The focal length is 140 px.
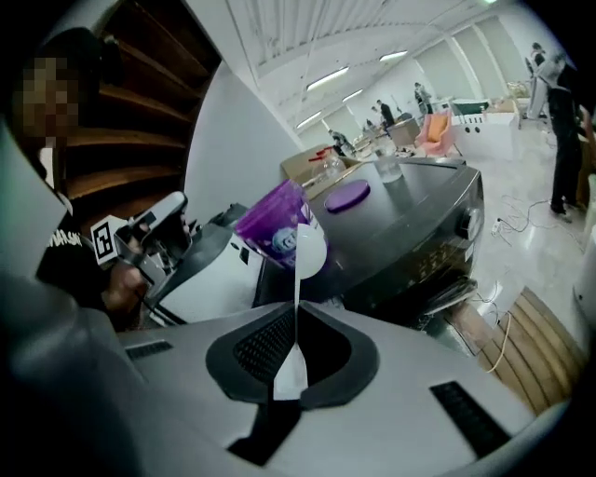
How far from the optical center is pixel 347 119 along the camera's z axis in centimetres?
461.9

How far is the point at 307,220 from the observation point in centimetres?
25.6

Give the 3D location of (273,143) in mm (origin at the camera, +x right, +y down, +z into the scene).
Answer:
(-270, -932, 1309)

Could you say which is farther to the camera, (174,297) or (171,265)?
(174,297)

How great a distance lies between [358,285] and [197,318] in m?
0.542

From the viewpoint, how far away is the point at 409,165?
338 mm

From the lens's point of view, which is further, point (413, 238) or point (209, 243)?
point (209, 243)

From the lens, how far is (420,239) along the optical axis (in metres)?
0.168

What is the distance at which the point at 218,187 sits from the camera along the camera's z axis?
4.524 ft

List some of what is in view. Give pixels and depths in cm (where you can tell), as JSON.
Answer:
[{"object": "tub", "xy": [272, 223], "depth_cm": 22.8}, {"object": "spoon", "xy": [306, 251]}]

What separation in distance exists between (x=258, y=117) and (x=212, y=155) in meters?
0.602

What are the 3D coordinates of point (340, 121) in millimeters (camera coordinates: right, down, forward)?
(1629, -4460, 4626)

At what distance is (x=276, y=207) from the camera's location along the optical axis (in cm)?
22.0

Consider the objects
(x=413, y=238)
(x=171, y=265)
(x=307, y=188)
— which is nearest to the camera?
(x=413, y=238)

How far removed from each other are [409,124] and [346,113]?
297.9 cm

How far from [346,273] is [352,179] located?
17.72 inches

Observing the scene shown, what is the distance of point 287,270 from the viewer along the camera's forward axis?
296 mm

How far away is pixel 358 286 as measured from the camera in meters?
0.198
